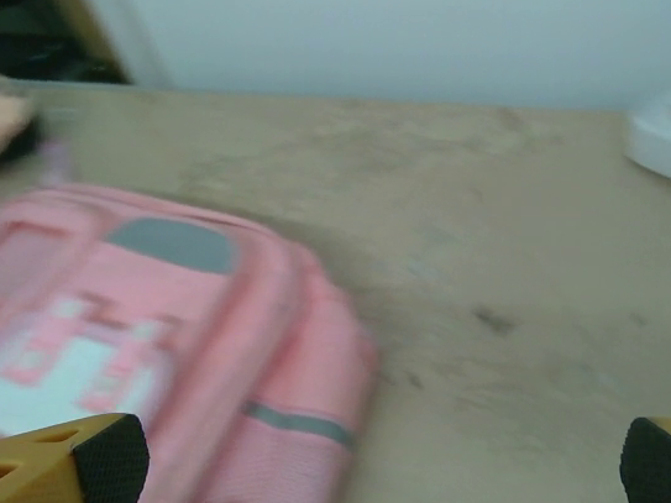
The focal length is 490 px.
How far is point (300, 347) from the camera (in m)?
0.30
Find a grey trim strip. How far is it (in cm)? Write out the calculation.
Position in the image: (321, 426)
Edge pixels: (243, 407), (352, 438)
Size in the image = √((352 - 243)² + (438 - 407)²) = 113 px
Real size ≈ 6.5 cm
Depth = focal length · real size / size in the image = 490 · 6.5 / 113 = 28.2 cm
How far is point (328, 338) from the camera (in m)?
0.31
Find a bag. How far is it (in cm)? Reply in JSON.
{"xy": [169, 314], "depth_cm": 28.0}
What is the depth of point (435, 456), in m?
0.30
